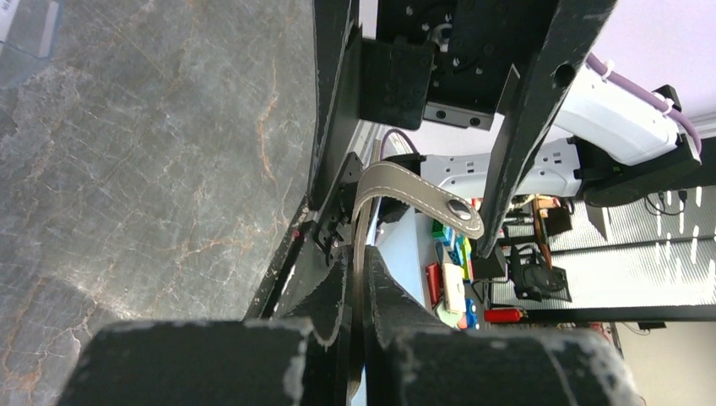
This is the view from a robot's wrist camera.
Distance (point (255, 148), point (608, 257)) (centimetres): 450.4
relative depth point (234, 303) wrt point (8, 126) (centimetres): 13.4
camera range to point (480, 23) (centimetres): 17.0
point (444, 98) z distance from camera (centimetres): 21.1
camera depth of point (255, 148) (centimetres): 45.6
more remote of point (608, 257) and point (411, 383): point (608, 257)
